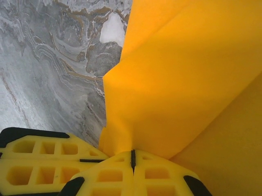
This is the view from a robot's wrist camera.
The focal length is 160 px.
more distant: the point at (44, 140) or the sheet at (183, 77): The point at (44, 140)
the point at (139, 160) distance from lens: 8 cm
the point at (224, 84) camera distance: 6 cm
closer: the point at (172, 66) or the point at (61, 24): The point at (172, 66)
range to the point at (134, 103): 9 cm
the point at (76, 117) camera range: 13 cm
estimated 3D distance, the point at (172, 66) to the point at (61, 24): 9 cm
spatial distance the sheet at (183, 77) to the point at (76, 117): 9 cm
